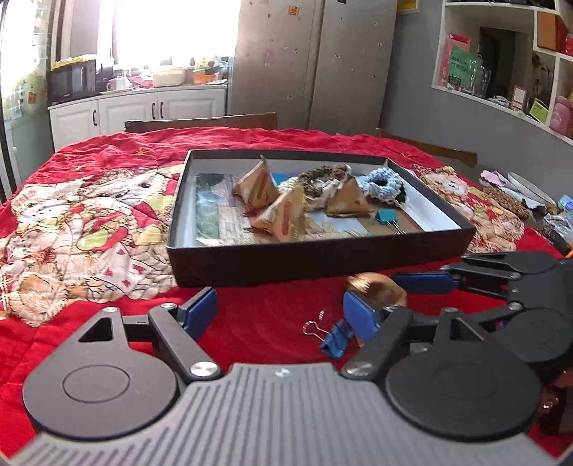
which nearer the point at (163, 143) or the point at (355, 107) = the point at (163, 143)
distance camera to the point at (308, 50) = 1.190 meters
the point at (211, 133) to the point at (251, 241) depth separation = 0.280 meters
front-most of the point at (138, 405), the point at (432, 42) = the point at (138, 405)
